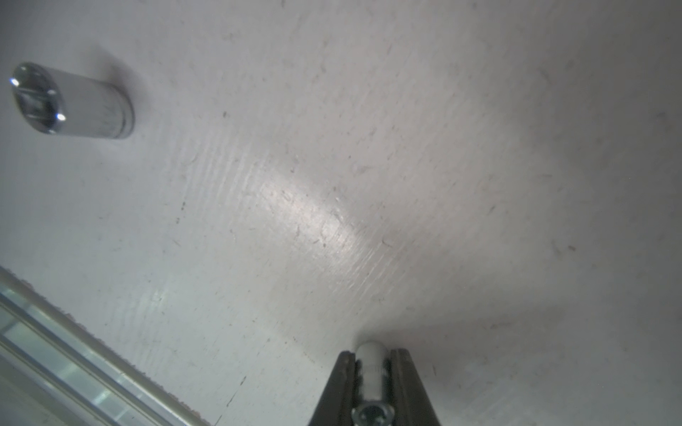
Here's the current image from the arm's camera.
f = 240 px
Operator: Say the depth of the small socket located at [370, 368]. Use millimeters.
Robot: 82 mm.
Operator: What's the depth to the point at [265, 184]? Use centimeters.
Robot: 9.0 cm.
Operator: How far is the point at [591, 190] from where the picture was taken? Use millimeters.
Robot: 73 mm.
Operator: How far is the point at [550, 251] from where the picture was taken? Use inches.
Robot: 3.1 in.
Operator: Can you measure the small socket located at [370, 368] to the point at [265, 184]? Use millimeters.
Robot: 72 mm.
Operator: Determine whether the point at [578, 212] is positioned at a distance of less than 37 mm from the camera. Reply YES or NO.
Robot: NO.
